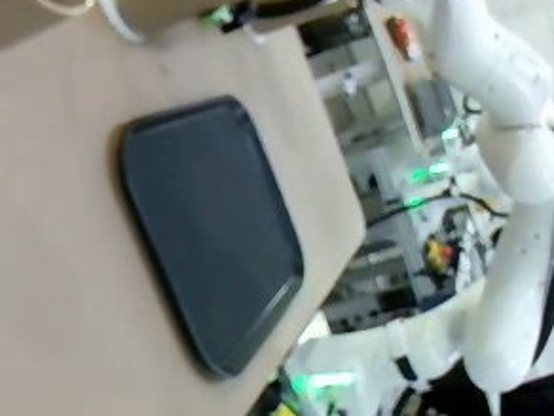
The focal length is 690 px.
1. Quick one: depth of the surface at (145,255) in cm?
60.2
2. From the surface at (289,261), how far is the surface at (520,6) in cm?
431.9
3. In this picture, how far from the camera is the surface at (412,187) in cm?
298.5
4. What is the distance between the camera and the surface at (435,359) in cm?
109.8
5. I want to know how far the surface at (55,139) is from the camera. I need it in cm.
53.4
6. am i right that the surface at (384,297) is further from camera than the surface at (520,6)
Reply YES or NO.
NO
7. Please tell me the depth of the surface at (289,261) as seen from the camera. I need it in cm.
89.9
